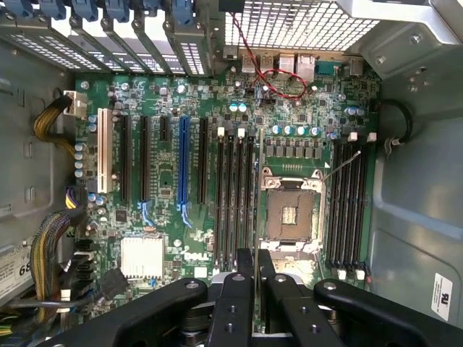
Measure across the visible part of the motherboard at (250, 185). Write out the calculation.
Physical size ≈ 31.3 cm
Edges: (81, 194), (371, 179)
Apparent size = √((371 − 81)² + (194 − 179)²) = 290 px
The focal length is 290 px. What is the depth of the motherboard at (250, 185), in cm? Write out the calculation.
Depth = focal length × physical size ÷ apparent size = 290 × 31.3 ÷ 290 = 31.3 cm
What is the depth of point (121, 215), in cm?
30.8
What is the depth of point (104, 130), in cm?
28.5
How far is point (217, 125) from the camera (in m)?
0.303
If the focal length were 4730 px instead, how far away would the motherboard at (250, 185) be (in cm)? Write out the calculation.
Depth = focal length × physical size ÷ apparent size = 4730 × 31.3 ÷ 290 = 510.5 cm
